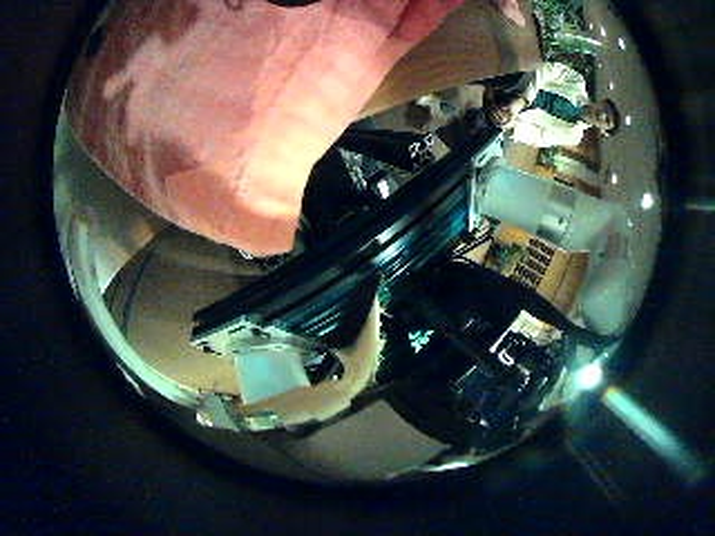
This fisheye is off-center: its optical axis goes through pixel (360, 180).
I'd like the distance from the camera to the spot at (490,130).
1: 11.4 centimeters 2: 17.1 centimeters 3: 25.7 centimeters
3
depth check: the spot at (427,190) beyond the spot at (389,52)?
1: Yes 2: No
1
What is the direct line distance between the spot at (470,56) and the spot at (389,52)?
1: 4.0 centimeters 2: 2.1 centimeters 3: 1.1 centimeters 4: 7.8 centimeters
4
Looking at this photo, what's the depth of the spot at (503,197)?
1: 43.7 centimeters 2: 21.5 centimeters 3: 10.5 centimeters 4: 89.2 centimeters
2
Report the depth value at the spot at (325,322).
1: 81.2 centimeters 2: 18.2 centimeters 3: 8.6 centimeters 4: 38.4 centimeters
2
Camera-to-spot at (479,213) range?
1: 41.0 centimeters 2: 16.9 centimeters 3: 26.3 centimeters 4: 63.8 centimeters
3
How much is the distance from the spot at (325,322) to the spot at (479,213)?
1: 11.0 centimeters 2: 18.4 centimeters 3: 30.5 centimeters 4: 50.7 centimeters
3
